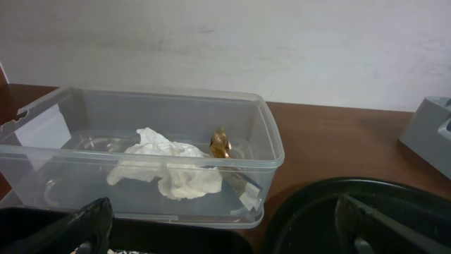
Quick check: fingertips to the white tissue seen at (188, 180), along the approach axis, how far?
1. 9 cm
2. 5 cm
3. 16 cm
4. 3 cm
3. 16 cm
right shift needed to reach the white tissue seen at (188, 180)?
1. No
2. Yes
1. No
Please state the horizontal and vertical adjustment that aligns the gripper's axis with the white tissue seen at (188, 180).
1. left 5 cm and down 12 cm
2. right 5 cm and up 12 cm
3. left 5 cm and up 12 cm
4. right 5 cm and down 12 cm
1. left 5 cm and down 12 cm
